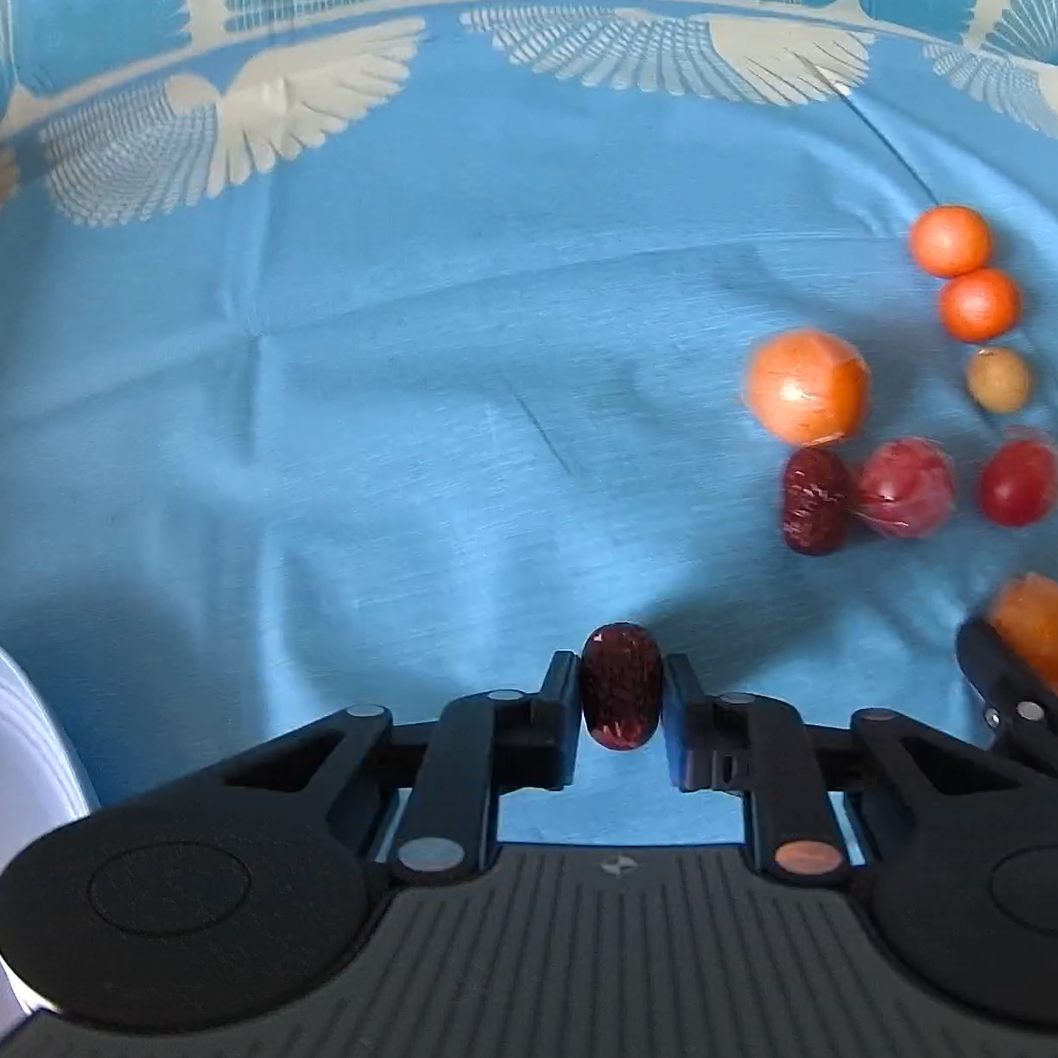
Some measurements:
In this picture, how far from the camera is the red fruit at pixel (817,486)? Somewhere near 17.8 centimetres.
